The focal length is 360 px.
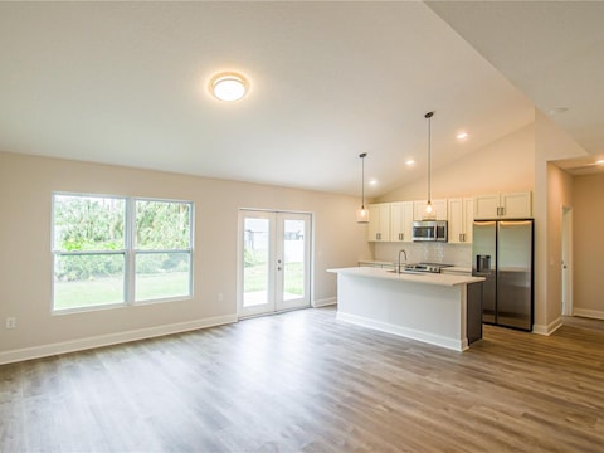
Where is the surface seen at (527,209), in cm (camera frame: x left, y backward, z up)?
(-352, -555, 27)

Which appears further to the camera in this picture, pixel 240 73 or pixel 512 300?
pixel 512 300

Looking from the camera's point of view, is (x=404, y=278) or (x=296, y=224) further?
(x=296, y=224)

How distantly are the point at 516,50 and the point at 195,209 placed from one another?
470 centimetres

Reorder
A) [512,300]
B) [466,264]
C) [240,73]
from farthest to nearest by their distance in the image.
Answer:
[466,264] > [512,300] > [240,73]

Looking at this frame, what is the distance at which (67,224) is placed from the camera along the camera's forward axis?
15.5ft

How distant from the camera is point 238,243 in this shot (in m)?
6.28

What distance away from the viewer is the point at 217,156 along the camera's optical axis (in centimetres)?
512

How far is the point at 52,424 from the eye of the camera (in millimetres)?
2879

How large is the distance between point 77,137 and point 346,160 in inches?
146

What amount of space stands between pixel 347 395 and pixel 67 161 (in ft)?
14.1

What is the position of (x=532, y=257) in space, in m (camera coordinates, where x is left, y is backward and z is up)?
(-3.50, -5.39, -0.46)

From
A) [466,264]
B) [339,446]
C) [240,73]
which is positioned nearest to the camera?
[339,446]

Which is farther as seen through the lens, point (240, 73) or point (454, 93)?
point (454, 93)

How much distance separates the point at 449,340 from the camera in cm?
465

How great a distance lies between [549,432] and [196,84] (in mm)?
4119

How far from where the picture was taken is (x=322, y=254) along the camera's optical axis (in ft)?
24.5

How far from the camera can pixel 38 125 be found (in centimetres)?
385

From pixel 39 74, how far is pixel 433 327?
16.7 feet

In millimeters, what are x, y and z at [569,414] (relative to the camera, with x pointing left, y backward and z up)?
(-2177, -2890, -1529)

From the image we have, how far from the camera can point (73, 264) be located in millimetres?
4742

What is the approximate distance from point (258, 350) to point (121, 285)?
2.16 m

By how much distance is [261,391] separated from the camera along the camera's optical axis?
342 cm
